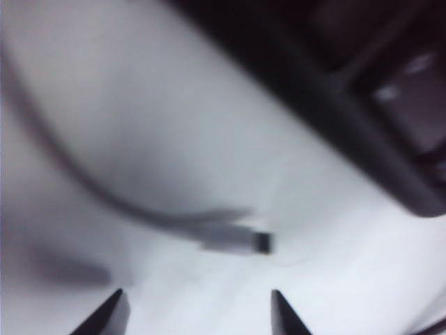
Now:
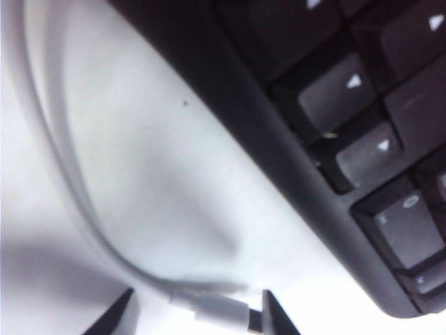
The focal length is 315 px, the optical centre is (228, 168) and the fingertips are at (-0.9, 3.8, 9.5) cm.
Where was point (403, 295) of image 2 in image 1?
[431, 190]
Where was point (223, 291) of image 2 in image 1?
[229, 219]
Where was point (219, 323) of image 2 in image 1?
[224, 251]
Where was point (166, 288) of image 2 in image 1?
[166, 224]
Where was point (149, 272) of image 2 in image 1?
[143, 208]
